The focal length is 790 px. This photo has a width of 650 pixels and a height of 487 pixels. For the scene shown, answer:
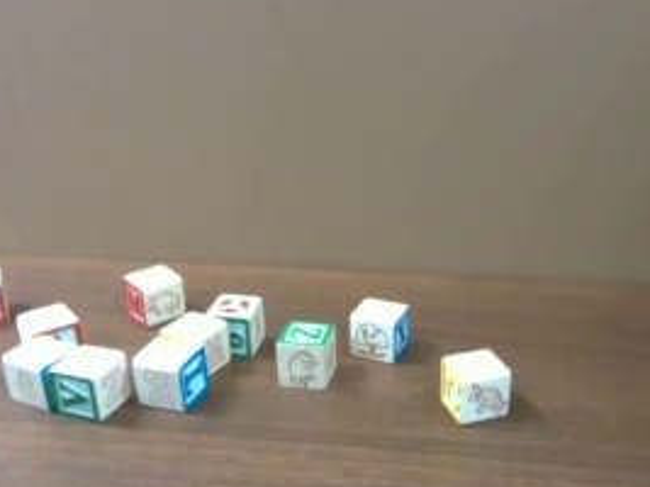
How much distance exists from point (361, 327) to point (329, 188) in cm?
15.6

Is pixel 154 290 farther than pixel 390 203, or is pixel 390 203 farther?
pixel 390 203

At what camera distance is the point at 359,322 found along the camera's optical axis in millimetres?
502

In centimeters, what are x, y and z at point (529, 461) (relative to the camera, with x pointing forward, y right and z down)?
(40.4, 10.9, 11.6)

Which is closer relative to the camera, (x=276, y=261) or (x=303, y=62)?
(x=303, y=62)

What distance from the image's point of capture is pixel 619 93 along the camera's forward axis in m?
0.557

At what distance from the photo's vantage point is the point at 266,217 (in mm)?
642

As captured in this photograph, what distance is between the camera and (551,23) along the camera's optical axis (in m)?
0.548

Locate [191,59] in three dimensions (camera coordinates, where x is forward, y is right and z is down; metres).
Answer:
(0.604, -0.096, -0.134)

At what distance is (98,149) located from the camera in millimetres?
644

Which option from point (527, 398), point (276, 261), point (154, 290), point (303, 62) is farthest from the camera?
point (276, 261)

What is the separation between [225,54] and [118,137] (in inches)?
4.34

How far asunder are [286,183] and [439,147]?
123mm

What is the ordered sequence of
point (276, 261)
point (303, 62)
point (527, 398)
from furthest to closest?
1. point (276, 261)
2. point (303, 62)
3. point (527, 398)

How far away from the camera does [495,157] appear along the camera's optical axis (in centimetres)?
59.1

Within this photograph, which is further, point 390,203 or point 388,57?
point 390,203

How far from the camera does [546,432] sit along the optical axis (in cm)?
42.7

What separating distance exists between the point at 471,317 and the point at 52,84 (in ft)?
1.182

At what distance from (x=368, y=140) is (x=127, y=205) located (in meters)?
0.204

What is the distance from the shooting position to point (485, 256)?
0.623 m

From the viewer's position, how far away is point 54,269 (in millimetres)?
660

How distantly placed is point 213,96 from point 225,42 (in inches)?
1.62

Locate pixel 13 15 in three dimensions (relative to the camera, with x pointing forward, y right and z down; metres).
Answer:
(0.615, -0.224, -0.165)
